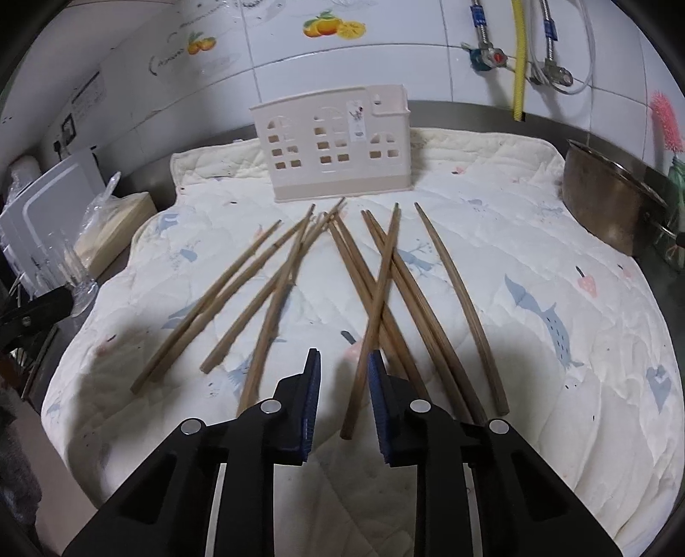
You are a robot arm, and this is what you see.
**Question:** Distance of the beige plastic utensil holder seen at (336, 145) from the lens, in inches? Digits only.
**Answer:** 11.2

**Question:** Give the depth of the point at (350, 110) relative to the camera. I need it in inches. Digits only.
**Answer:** 9.9

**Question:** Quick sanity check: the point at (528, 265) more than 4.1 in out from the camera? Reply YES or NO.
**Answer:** YES.

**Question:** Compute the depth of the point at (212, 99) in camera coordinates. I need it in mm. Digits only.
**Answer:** 357

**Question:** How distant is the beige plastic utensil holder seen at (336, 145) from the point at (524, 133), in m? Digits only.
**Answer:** 0.346

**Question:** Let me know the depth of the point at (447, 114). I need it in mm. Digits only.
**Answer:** 335

